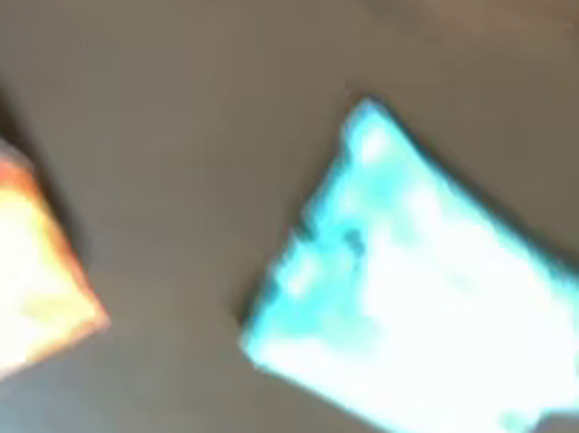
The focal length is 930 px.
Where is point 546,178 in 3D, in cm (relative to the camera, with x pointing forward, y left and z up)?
(34.6, -8.9, 1.3)

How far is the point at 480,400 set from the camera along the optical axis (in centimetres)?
34.5

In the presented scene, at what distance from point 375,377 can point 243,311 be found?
57 millimetres

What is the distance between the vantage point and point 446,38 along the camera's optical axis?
0.313 meters

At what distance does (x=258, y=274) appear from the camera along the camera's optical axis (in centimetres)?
29.5

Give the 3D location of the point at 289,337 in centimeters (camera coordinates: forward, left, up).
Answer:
(30.4, 0.1, -4.0)

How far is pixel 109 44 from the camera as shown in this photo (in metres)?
0.257

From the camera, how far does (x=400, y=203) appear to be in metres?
0.310

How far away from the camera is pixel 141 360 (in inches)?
11.03

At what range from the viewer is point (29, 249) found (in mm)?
226

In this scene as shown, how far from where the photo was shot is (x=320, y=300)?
306mm

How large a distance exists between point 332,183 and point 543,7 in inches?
3.80

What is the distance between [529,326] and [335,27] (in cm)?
12.9

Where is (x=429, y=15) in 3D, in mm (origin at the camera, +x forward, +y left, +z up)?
(308, -43, 63)

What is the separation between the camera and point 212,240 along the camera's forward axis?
284 mm

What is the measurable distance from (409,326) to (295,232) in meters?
0.054

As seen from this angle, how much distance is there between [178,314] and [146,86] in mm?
70
